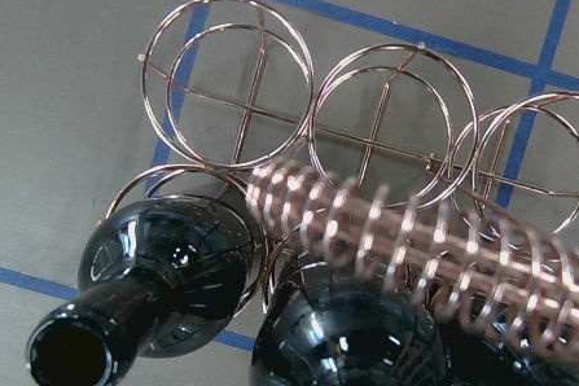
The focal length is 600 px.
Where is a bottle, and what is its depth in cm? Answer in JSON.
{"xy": [165, 266], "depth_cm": 22.9}
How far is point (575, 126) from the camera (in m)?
0.42
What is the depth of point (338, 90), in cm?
41.1
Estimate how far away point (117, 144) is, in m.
0.41
